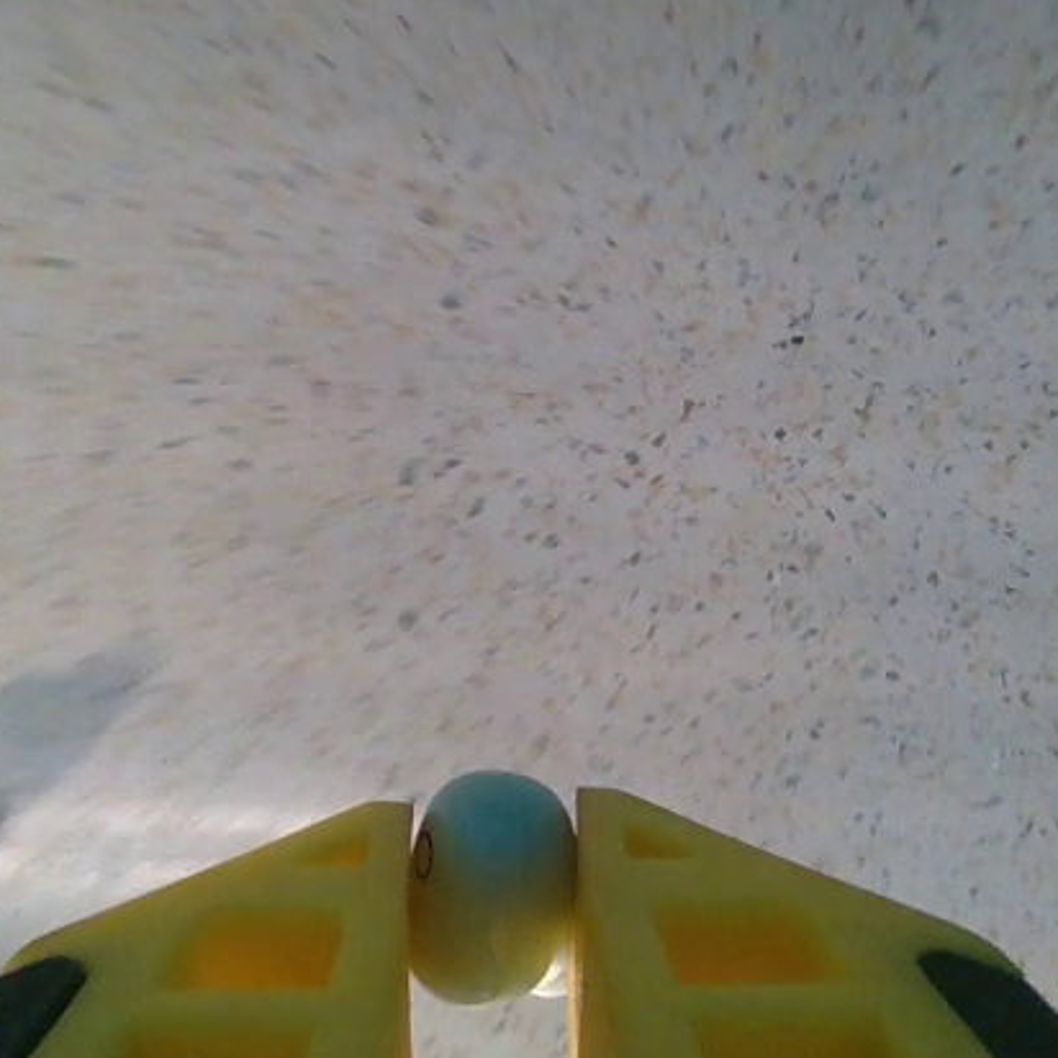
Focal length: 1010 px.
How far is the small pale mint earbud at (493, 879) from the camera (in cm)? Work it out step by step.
Actual size: about 1.9 cm
Opposite edges: (493, 771), (493, 1000)
Apparent size = 1000 - 771 = 229 px
Distance = focal length * actual size / apparent size = 1010 * 1.9 / 229 = 8.4 cm
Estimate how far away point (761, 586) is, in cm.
22.5
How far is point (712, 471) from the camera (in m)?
0.219
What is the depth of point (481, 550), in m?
0.216
